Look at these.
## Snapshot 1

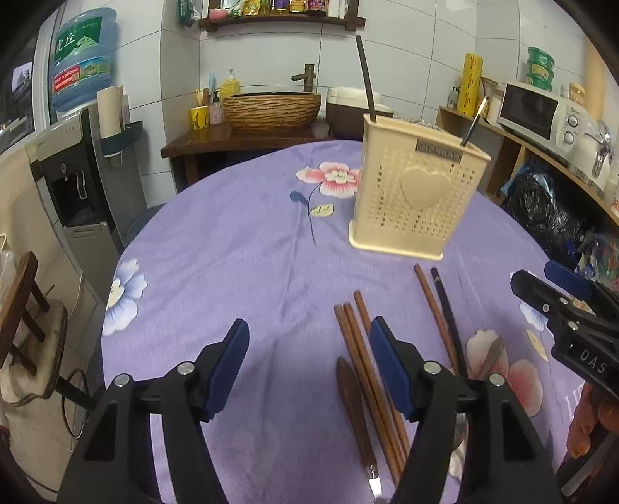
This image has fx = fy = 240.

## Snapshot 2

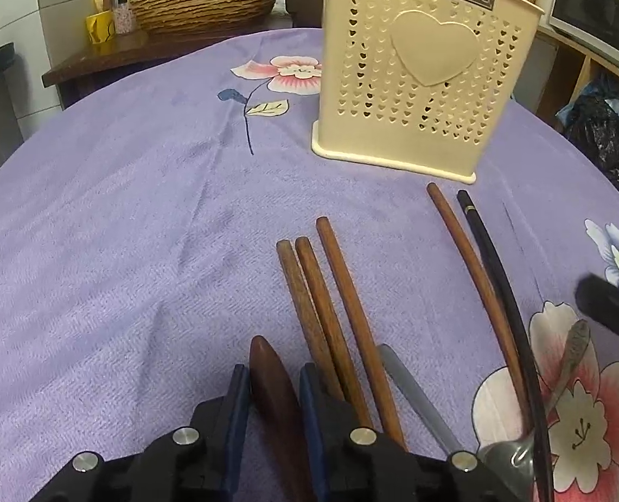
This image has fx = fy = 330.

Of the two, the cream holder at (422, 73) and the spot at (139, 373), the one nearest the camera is the spot at (139, 373).
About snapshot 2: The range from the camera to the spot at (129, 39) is 25.9 in.
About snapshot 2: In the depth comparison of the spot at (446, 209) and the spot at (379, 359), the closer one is the spot at (379, 359).
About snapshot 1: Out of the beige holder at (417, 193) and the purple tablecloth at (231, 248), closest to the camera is the beige holder.
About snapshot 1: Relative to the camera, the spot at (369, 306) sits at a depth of 9.0 in.
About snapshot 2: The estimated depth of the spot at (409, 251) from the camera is 7.1 in.
